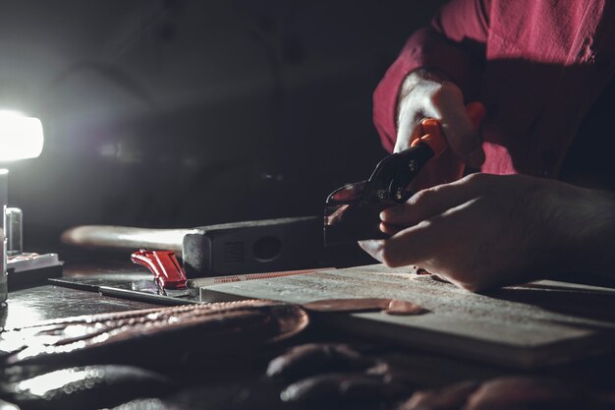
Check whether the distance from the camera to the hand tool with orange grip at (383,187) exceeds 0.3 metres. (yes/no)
Yes

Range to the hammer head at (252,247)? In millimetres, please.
1018 millimetres

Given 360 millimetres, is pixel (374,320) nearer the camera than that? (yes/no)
No

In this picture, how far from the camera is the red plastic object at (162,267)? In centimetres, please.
93.3 centimetres

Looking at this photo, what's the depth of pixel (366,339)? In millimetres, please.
698 millimetres

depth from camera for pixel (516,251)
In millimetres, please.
761 millimetres

